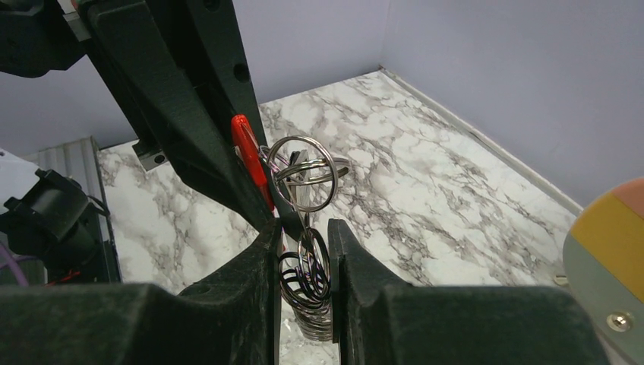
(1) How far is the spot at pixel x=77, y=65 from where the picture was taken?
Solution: The spot at pixel x=77, y=65 sits 22.6 inches from the camera.
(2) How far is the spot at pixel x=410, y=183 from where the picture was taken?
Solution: The spot at pixel x=410, y=183 sits 24.2 inches from the camera.
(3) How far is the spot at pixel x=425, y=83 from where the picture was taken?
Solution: The spot at pixel x=425, y=83 sits 32.3 inches from the camera.
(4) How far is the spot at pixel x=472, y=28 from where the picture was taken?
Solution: The spot at pixel x=472, y=28 sits 25.8 inches from the camera.
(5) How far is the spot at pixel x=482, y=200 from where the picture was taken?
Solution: The spot at pixel x=482, y=200 sits 23.4 inches from the camera.
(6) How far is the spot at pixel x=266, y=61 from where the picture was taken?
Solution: The spot at pixel x=266, y=61 sits 29.8 inches from the camera.
